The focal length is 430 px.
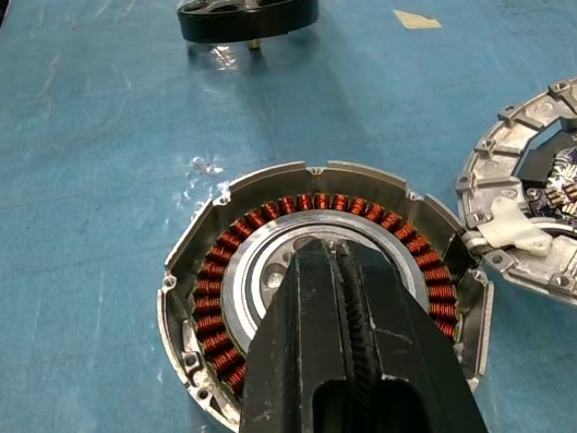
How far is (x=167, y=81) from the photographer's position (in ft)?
0.84

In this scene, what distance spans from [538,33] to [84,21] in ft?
1.02

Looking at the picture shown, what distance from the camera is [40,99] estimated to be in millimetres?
247

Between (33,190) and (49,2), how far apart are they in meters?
0.20

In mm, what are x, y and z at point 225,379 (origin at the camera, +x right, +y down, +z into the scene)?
(-17, 44, 118)

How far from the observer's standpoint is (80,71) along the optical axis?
0.26 metres

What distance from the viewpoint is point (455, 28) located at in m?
0.29

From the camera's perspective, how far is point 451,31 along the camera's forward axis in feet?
0.94

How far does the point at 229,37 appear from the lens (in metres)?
0.24

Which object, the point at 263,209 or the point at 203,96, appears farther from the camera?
the point at 203,96

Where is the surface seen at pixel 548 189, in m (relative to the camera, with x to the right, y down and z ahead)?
(0.081, -0.008, 0.136)

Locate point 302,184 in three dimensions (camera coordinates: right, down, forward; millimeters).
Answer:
(5, -11, 158)

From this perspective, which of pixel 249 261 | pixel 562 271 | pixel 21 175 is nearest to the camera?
pixel 562 271

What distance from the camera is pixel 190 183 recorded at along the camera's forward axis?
20.0 cm

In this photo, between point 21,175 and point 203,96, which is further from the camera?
point 203,96

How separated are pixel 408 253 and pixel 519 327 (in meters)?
0.05

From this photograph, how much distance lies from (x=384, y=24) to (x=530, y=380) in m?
0.24

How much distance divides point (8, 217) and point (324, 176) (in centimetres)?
14.4

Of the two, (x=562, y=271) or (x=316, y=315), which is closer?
(x=316, y=315)

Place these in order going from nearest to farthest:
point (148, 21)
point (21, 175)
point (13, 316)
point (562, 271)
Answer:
point (562, 271), point (13, 316), point (21, 175), point (148, 21)

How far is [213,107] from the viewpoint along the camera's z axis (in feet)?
0.78

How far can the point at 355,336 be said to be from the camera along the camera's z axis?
0.228 ft

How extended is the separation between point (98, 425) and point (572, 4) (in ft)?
1.26
